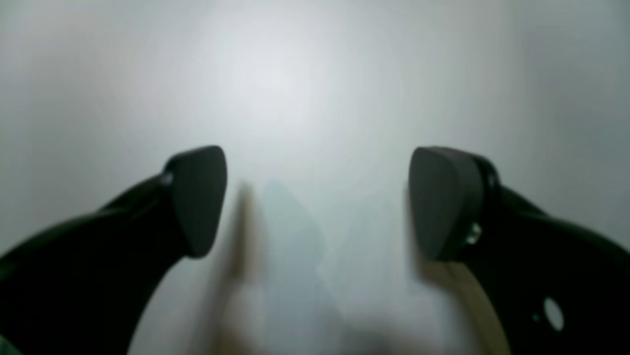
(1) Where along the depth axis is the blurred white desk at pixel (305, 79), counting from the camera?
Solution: It's roughly 14.1 cm from the lens.
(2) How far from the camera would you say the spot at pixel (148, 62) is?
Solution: Roughly 14.5 cm from the viewpoint.
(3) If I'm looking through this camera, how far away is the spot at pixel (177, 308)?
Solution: Somewhere near 13.5 cm.
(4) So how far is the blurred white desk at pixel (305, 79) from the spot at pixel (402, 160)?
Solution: About 6.6 cm, straight-line.
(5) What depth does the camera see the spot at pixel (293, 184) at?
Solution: That's 13.7 cm.
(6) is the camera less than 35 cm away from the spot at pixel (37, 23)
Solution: Yes.
